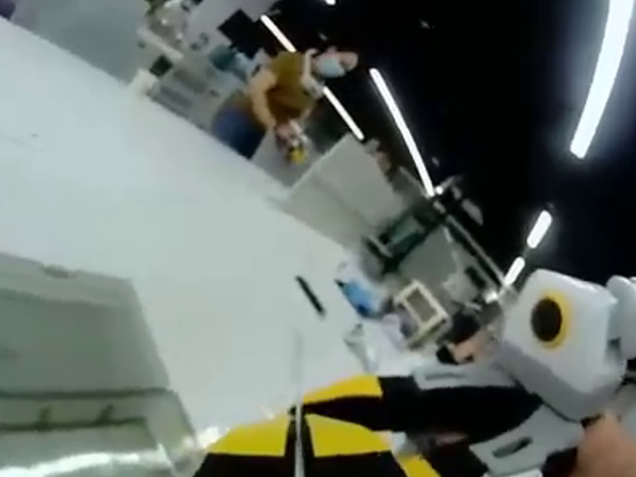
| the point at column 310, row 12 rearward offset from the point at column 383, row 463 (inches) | 165.5 |
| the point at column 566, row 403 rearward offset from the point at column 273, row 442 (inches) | 1.5 |
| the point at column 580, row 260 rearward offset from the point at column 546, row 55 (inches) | 56.9 |
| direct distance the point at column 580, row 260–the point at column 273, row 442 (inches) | 198.6 |
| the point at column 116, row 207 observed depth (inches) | 16.9 |
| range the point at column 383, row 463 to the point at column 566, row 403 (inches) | 4.7 |
